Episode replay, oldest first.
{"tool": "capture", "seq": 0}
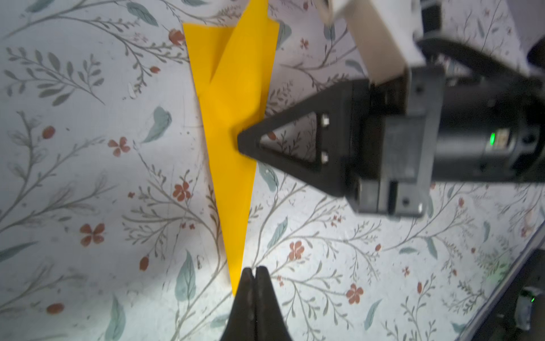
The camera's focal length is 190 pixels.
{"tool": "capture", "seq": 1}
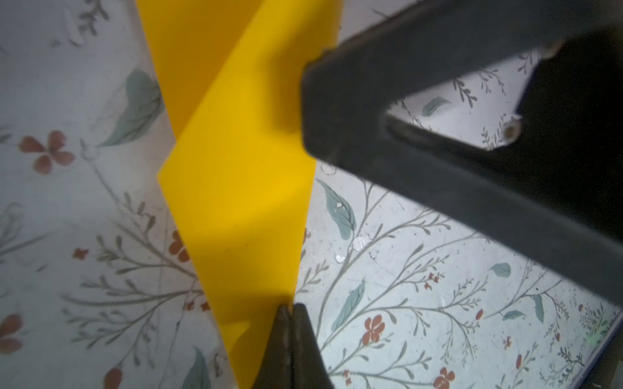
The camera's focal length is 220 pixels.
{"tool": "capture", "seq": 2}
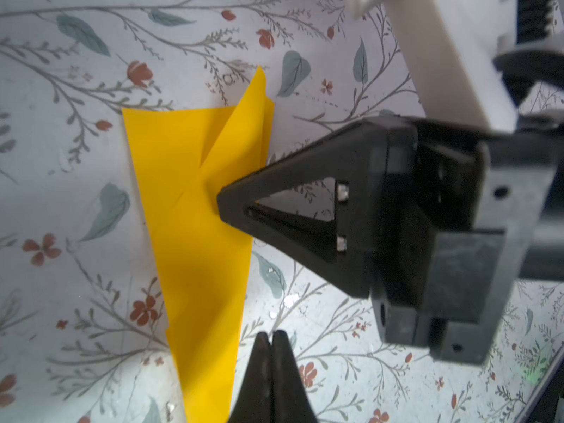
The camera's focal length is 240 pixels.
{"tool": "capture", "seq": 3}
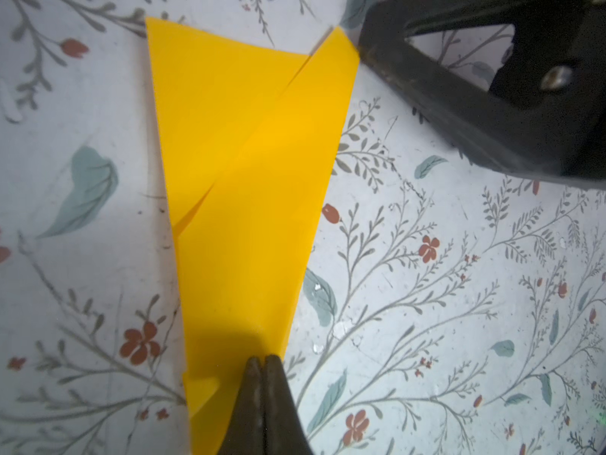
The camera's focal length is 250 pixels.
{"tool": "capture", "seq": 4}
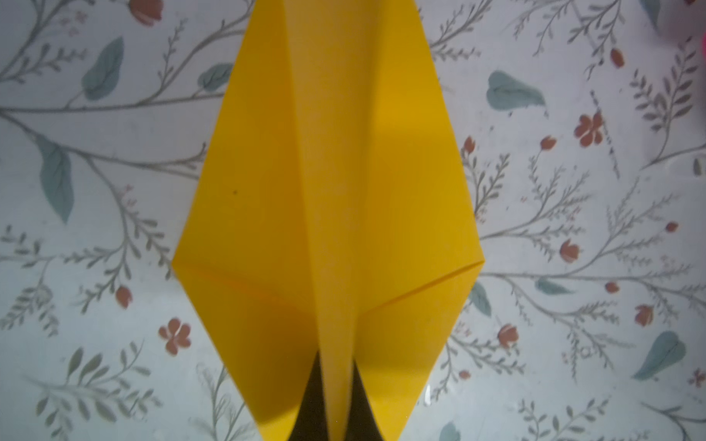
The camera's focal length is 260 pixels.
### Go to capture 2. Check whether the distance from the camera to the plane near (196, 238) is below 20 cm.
Yes

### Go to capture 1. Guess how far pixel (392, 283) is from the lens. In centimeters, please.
Approximately 12.1 cm.

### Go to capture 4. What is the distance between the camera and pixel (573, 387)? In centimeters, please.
About 15.2 cm from the camera.

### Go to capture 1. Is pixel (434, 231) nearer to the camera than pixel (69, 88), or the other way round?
Pixel (69, 88), by the look of it.

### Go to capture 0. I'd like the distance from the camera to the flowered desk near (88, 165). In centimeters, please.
About 12.3 cm.

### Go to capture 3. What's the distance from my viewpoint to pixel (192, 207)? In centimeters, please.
About 8.1 cm.

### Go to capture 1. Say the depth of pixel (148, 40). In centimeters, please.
The camera is 7.5 cm from pixel (148, 40).

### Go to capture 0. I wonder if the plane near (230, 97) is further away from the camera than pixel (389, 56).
Yes

